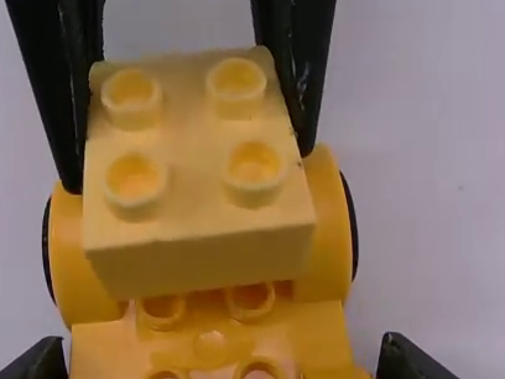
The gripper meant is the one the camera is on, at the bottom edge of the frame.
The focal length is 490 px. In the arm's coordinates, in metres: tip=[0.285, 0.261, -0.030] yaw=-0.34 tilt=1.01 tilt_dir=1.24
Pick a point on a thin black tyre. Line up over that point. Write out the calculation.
Thin black tyre: at (353, 223)
Spot straight below the gripper: (225, 363)
Error right in the image ~ 0.025 m
Error up in the image ~ 0.024 m
Image right, in the arm's axes = (cos(yaw), sin(yaw)) = (cos(-0.34), sin(-0.34)) = (0.943, -0.333)
Image up, in the arm's axes = (-sin(yaw), cos(yaw)) = (0.333, 0.943)
Move = error right * image right + error up * image up = 0.025 * (0.943, -0.333) + 0.024 * (0.333, 0.943) = (0.032, 0.014) m
Target = tip + move = (0.285, 0.261) + (0.032, 0.014) = (0.317, 0.275) m
Distance to move = sqrt(0.032**2 + 0.014**2) = 0.035 m
Already lined up (within 0.02 m)? 0.035 >= 0.02, so no
